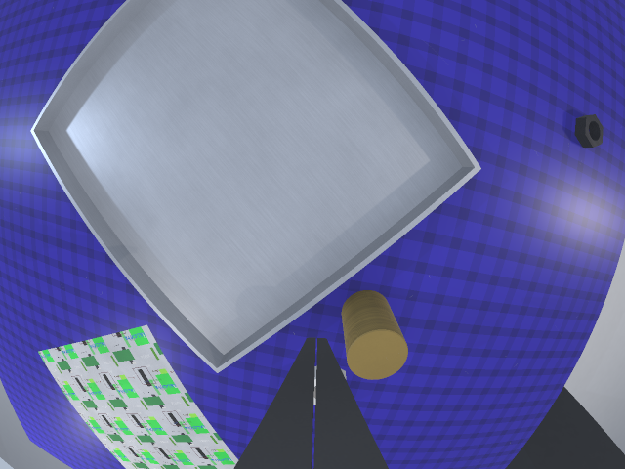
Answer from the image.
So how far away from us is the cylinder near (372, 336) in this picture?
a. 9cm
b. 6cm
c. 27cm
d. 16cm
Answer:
d
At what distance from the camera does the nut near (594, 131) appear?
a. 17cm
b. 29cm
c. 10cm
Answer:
a
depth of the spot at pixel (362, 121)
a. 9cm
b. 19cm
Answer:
b
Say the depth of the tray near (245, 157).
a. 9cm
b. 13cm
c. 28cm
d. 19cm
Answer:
d
